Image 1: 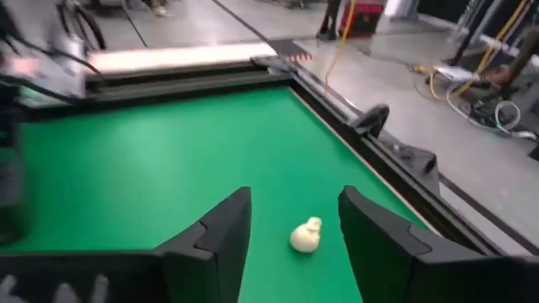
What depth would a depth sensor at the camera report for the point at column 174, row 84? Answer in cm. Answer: 38.4
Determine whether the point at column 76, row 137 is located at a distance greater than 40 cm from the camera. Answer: No
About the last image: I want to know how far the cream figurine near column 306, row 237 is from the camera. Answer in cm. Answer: 22.4
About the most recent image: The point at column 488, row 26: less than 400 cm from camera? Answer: Yes
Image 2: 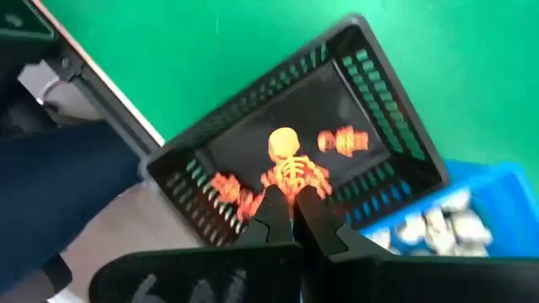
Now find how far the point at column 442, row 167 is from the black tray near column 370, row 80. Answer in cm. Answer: 6.4
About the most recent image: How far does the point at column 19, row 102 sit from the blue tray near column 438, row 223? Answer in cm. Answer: 61.2
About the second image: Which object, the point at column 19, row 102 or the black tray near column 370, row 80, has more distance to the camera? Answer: point at column 19, row 102
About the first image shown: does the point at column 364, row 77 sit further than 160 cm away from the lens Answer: Yes
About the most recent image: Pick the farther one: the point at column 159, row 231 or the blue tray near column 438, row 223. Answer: point at column 159, row 231
